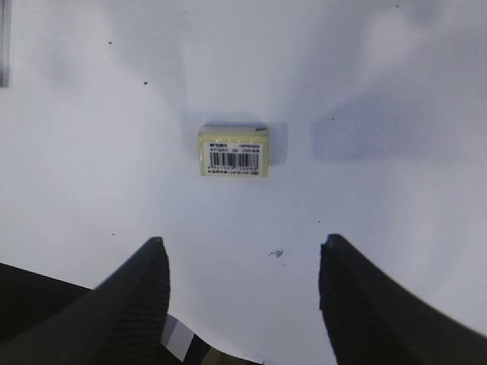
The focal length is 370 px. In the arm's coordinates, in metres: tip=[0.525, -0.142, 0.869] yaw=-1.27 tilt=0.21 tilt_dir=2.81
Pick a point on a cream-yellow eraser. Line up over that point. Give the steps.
Cream-yellow eraser: at (232, 151)
Where the gripper would land: (255, 152)
Error right in the image ≈ -0.011 m
Error up in the image ≈ -0.001 m
Image right, in the arm's axes = (cos(yaw), sin(yaw)) = (cos(-1.27), sin(-1.27)) = (0.296, -0.955)
Image up, in the arm's axes = (-sin(yaw), cos(yaw)) = (0.955, 0.296)
Move = error right * image right + error up * image up = -0.011 * (0.296, -0.955) + (-0.001) * (0.955, 0.296) = (-0.004, 0.010) m
Goal = tip + move = (0.525, -0.142) + (-0.004, 0.010) = (0.521, -0.132) m
Length of the move = sqrt((-0.004)^2 + 0.010^2) = 0.011 m
Already lined up (within 0.02 m)? 0.011 < 0.02, so yes
